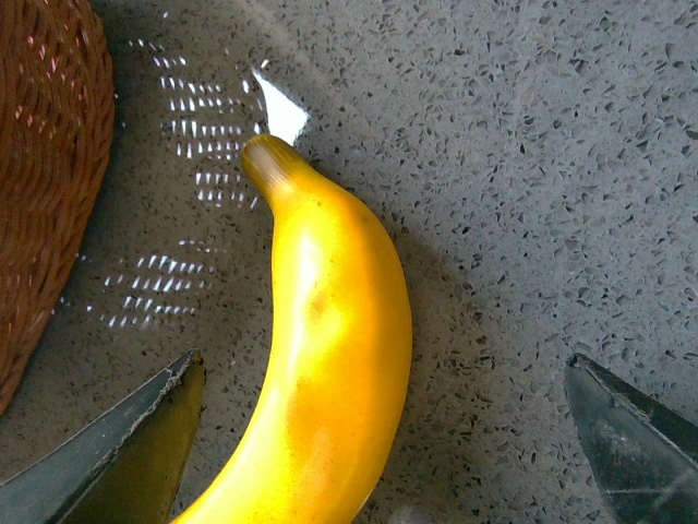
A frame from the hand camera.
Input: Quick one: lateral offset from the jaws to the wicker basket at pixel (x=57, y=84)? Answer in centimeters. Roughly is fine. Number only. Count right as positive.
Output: -11
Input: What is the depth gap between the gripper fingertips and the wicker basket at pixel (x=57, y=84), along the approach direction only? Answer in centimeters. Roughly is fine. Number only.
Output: 9
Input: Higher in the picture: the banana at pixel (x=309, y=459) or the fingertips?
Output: the fingertips
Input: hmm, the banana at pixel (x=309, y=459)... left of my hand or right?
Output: left
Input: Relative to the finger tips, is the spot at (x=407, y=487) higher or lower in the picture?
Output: lower
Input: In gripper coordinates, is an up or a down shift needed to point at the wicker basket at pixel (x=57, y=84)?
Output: up
